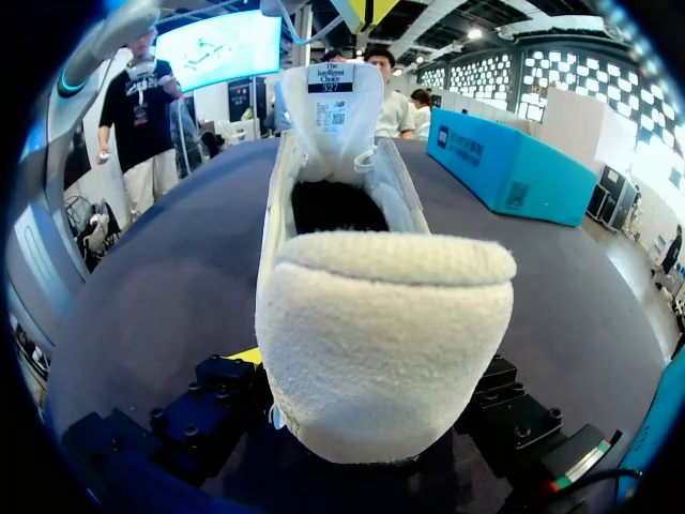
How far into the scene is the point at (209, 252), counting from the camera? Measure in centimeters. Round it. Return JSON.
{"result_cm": 21}

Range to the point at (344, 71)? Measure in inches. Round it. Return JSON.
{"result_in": 5}

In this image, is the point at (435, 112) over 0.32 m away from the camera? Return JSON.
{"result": true}

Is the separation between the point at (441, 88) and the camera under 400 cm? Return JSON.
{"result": false}

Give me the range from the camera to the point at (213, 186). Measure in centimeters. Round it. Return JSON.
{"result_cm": 35}

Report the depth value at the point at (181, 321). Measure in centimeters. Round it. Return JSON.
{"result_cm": 14}

